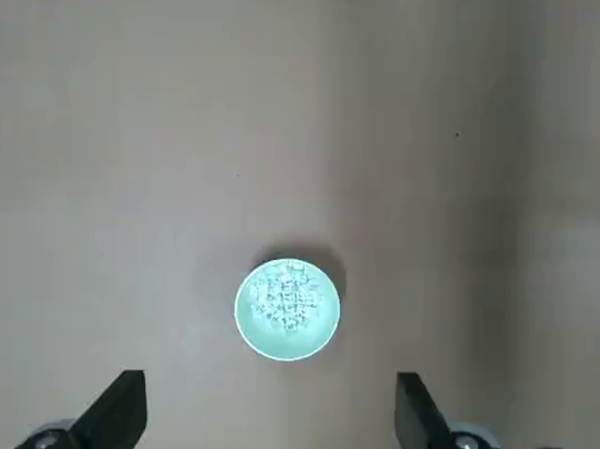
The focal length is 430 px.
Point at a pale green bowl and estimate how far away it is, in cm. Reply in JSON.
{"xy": [266, 335], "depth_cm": 58.1}
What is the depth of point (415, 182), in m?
0.582
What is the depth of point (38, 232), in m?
0.579
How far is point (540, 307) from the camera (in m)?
0.607
